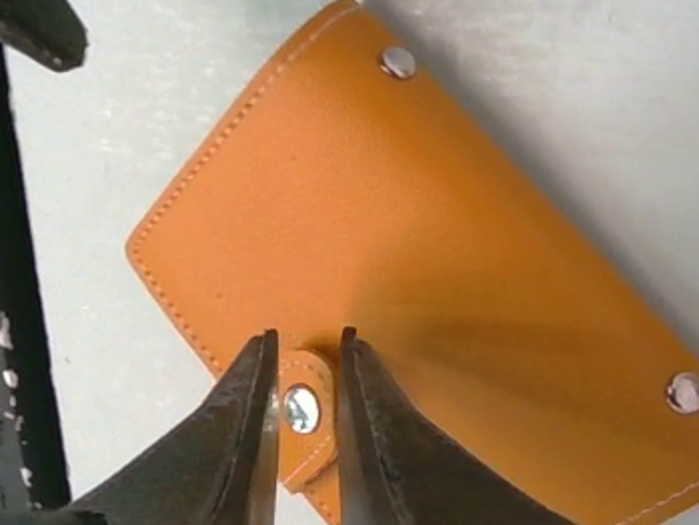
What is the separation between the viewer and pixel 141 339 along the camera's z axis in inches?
8.43

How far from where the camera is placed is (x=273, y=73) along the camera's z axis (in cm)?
15.1

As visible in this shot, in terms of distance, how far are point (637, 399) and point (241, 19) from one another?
0.335ft

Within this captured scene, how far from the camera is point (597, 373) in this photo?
14.5 centimetres

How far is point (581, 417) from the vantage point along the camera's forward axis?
147mm

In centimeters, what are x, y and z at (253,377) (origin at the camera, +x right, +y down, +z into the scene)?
(-1.3, 1.6, 12.0)

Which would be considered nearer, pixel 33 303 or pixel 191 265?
pixel 191 265

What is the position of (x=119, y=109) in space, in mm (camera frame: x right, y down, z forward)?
(-52, -35, 192)

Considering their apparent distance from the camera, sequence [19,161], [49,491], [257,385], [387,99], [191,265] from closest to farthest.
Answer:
[257,385] < [387,99] < [191,265] < [19,161] < [49,491]

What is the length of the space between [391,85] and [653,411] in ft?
0.23

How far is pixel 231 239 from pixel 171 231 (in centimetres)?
1.6

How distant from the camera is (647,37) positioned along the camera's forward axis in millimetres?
137

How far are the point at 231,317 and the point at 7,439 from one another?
0.12 metres

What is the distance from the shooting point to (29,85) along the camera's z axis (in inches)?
8.00

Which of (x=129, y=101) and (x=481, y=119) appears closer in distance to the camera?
(x=481, y=119)

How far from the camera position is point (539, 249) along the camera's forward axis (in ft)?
0.47

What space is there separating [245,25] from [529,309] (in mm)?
78

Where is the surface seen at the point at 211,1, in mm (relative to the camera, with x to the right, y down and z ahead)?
(-28, -52, 172)

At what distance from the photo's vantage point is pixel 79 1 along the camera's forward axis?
0.19m

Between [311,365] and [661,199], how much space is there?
69 mm

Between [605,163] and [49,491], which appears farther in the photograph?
[49,491]

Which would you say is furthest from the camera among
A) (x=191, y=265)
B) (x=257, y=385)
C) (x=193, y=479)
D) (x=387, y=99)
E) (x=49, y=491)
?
(x=49, y=491)

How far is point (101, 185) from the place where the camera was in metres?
0.20
